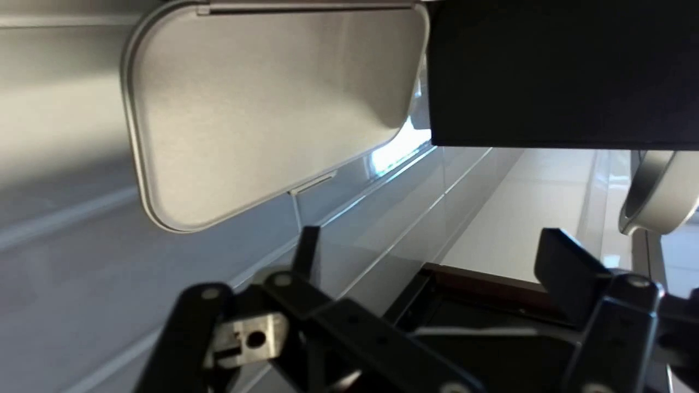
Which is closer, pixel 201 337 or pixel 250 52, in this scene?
pixel 201 337

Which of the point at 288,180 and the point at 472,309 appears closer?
the point at 288,180

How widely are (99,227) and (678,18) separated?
1.215 ft

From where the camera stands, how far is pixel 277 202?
0.385 m

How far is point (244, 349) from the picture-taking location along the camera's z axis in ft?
0.373

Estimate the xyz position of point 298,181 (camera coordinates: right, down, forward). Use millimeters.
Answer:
(-36, -11, 265)

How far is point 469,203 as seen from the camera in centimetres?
93.1

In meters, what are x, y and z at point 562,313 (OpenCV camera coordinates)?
(0.297, 0.163, 0.566)

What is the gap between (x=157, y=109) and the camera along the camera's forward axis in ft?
0.545

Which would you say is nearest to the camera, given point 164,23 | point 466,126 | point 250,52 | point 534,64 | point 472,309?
point 164,23

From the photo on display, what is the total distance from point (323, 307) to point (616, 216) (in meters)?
0.923

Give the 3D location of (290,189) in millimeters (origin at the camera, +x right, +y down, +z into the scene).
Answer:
(-41, -6, 264)

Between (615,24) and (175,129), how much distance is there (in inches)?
10.50

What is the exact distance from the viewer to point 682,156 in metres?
0.330

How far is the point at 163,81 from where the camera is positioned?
0.535ft

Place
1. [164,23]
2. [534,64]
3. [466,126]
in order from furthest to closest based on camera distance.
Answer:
[466,126] > [534,64] > [164,23]

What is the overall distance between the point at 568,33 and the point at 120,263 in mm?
334

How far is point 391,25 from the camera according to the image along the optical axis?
0.895ft

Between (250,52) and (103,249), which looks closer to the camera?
(250,52)

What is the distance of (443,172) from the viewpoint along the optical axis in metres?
0.768

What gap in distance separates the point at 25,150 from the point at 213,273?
0.158m

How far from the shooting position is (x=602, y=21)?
255 millimetres

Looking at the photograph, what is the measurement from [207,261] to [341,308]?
0.841 feet
